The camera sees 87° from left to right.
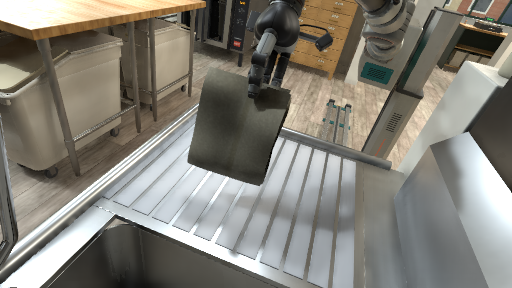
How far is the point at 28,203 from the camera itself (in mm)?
1464

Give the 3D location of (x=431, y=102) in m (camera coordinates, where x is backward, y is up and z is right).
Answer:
(-3.999, 0.615, 2.599)

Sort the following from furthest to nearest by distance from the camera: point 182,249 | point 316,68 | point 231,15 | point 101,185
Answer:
point 316,68, point 231,15, point 101,185, point 182,249

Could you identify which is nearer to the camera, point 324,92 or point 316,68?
point 324,92

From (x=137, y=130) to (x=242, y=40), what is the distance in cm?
201.6

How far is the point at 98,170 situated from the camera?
1746mm

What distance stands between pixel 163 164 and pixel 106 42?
1.418 meters

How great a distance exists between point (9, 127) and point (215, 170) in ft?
4.762

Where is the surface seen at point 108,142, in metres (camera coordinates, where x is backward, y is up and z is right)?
(-1.986, 0.011, -1.085)

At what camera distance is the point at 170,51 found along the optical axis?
2302 millimetres

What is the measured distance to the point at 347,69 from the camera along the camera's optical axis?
13.856 feet

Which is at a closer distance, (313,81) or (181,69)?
(181,69)

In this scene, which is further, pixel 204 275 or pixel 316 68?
pixel 316 68

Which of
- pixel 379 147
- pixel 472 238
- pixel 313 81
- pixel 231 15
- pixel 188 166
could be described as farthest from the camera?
pixel 313 81

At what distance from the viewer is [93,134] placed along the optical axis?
1801mm

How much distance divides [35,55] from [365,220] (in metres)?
1.674

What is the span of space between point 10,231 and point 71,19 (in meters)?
1.434

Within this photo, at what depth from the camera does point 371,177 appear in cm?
68.1

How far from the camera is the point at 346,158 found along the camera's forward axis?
730mm

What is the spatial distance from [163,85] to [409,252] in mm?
2321

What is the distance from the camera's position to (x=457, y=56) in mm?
5732

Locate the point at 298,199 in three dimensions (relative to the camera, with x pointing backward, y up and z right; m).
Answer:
(-0.571, -0.117, 0.090)

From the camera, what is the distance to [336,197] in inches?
23.33
